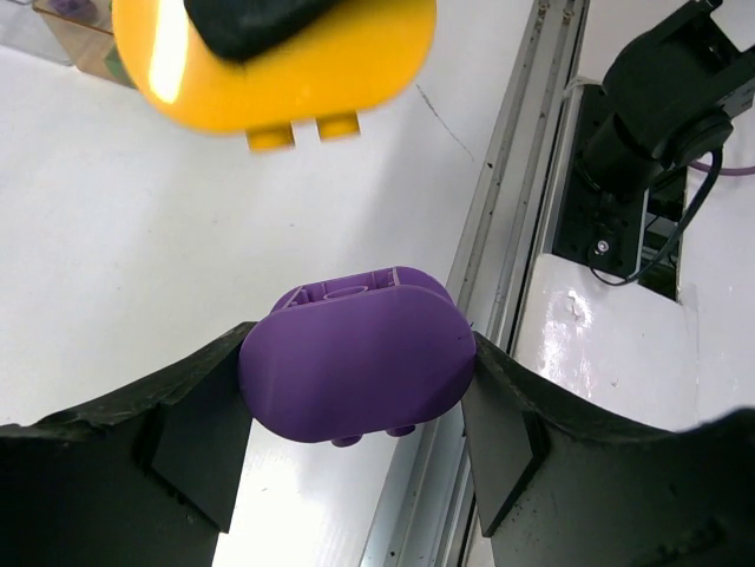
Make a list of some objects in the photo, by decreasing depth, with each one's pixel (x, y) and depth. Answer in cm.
- clear plastic bin: [83, 27], 36.0 cm
- yellow plastic object: [359, 56], 9.1 cm

